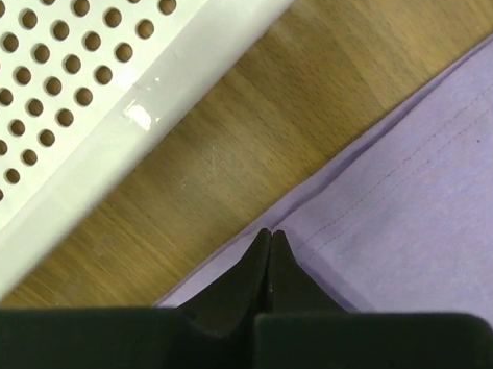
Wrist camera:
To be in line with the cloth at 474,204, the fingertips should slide 3.2 in right.
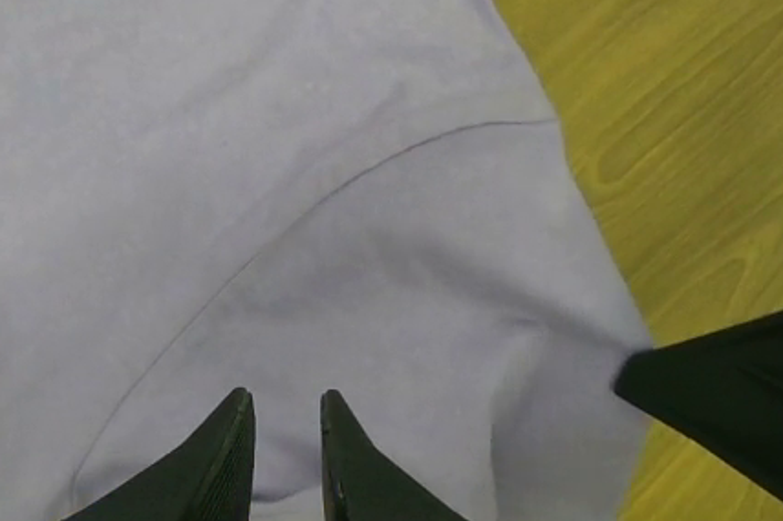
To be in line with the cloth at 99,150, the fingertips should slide 2.4 in left.
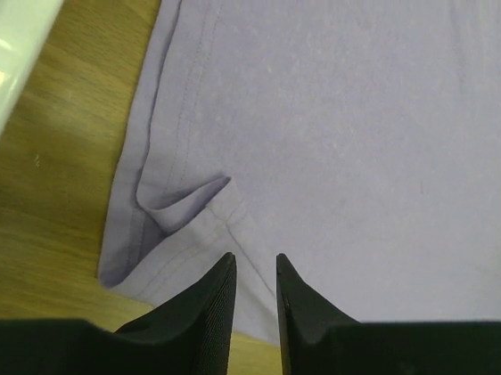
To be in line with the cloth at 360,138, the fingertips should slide 2.8 in right.
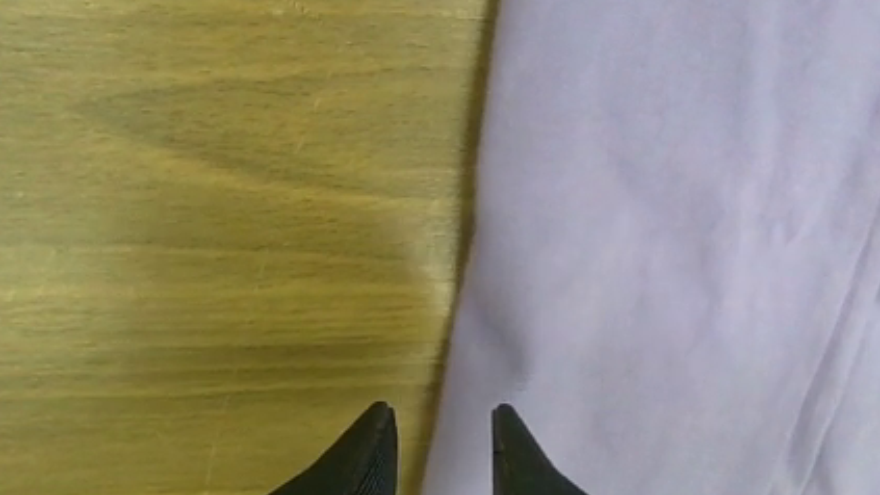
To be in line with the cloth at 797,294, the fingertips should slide 3.2 in right.
